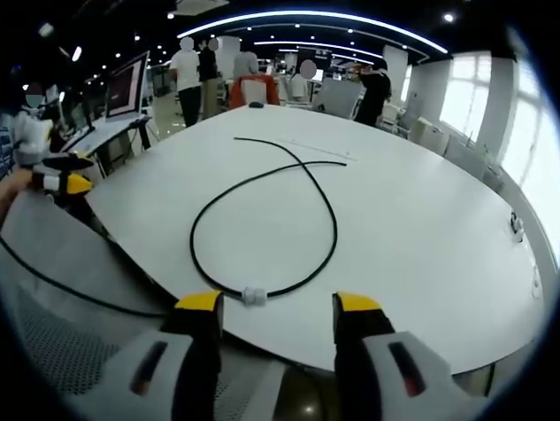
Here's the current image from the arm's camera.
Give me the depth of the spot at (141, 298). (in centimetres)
20.3 cm

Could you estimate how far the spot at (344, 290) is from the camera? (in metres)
0.246 m

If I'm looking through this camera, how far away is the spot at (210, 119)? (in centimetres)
83.8 cm

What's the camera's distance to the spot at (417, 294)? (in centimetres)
23.1 cm

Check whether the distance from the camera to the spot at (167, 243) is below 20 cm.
no

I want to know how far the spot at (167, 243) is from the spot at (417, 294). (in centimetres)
44.5 cm

